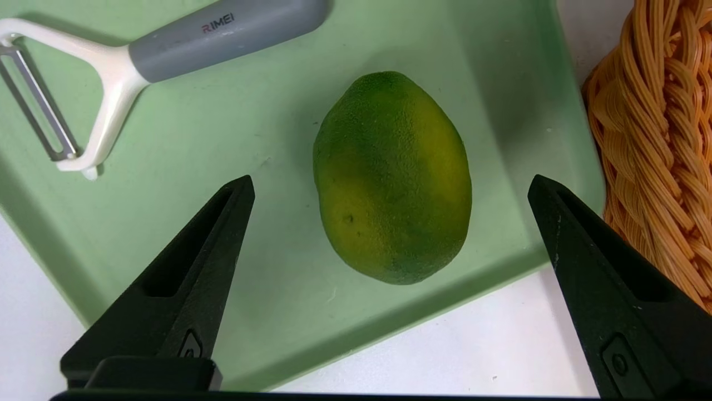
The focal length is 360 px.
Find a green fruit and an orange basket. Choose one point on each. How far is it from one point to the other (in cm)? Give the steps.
Green fruit: pixel (392, 178), depth ≈ 12.3 cm
Orange basket: pixel (650, 138), depth ≈ 11.0 cm
Offset across the image ≈ 7.9 cm
Depth offset = 12.3 − 11.0 = 1.3 cm
Total distance = √(offset across the image² + depth offset²) = √(7.9² + 1.3²) = 8.0 cm
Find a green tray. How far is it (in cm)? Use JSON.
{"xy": [276, 245], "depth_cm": 18.9}
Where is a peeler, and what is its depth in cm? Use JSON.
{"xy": [138, 61], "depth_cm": 15.0}
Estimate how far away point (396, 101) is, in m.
0.127
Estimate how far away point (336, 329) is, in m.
0.204
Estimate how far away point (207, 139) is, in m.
0.175
